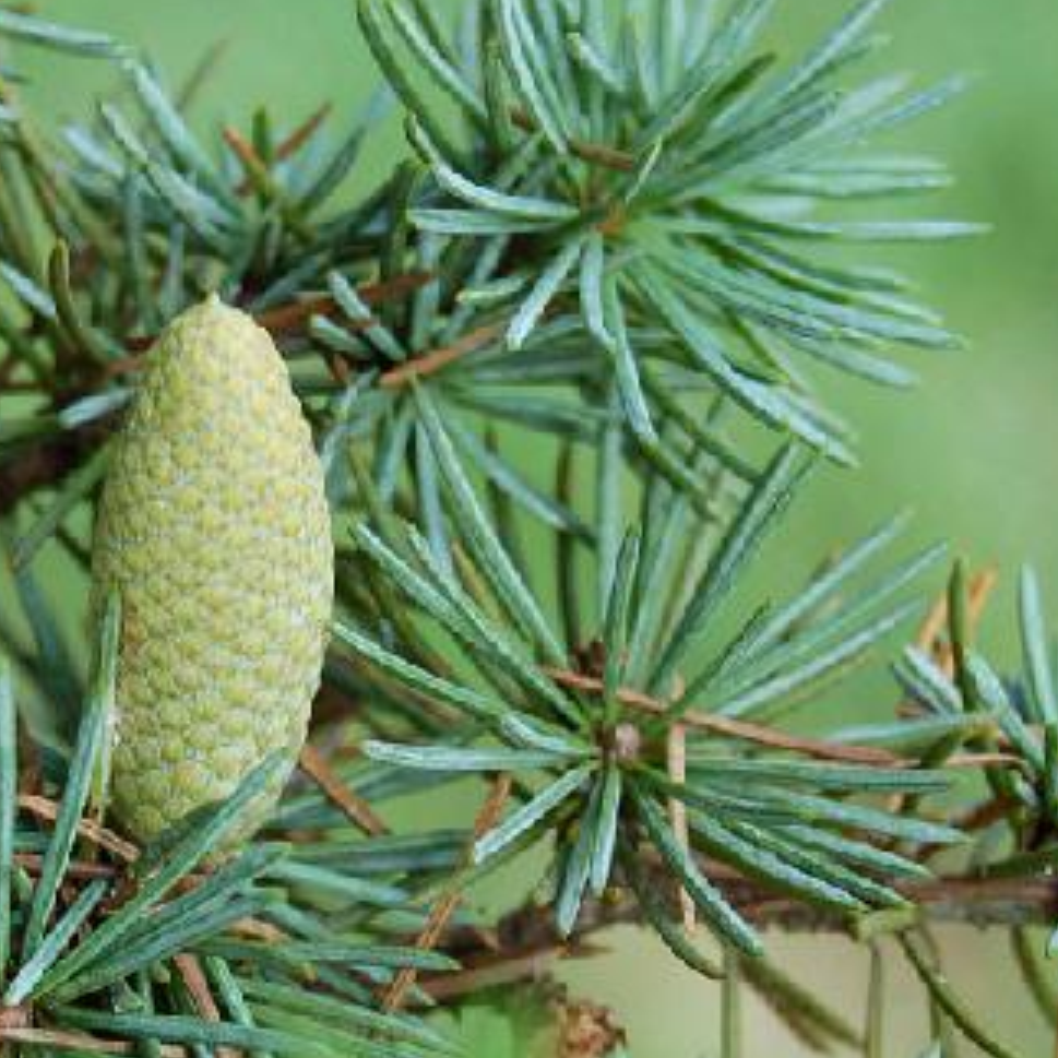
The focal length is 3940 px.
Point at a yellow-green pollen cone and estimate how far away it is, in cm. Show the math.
Pixel: (214, 574)
Opposite edges: (194, 810), (227, 306)
Span in the image = sqrt((227 - 194)**2 + (810 - 306)**2) = 505 px
True span ~ 3.9 cm
Distance from the camera = focal length * true span / span in the image = 3940 * 3.9 / 505 = 30.4 cm
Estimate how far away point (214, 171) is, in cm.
34.9
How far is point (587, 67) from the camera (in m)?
0.33
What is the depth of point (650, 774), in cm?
31.4
